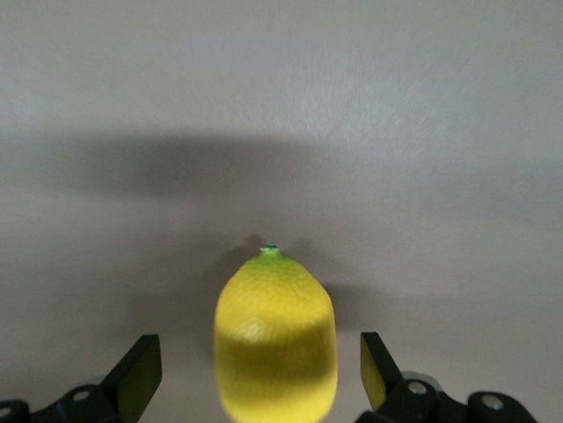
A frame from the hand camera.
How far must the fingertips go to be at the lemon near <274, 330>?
0.032 metres.
